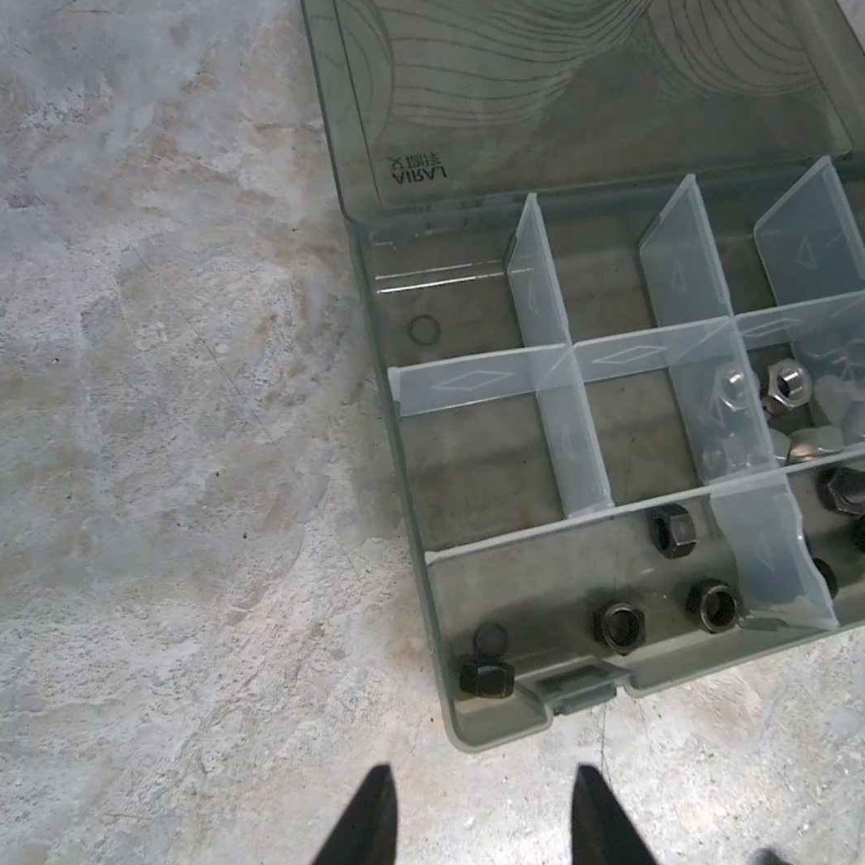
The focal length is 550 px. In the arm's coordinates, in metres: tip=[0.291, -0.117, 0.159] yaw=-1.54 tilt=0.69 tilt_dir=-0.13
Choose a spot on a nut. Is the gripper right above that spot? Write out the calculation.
Nut: pixel (672, 525)
Where the gripper would land: (438, 694)
Gap right in the picture ~ 0.105 m
Gap up in the picture ~ 0.061 m
Picture right, in the arm's axes = (cos(yaw), sin(yaw)) = (cos(-1.54), sin(-1.54)) = (0.031, -1.000)
Picture up, in the arm's axes = (-sin(yaw), cos(yaw)) = (1.000, 0.031)
Move = gap right * picture right + gap up * picture up = 0.105 * (0.031, -1.000) + 0.061 * (1.000, 0.031) = (0.064, -0.103) m
New position = tip + move = (0.291, -0.117) + (0.064, -0.103) = (0.355, -0.220) m
Distance to move = sqrt(0.064**2 + (-0.103)**2) = 0.121 m
Lined up (within 0.02 m)? 0.121 >= 0.02, so no
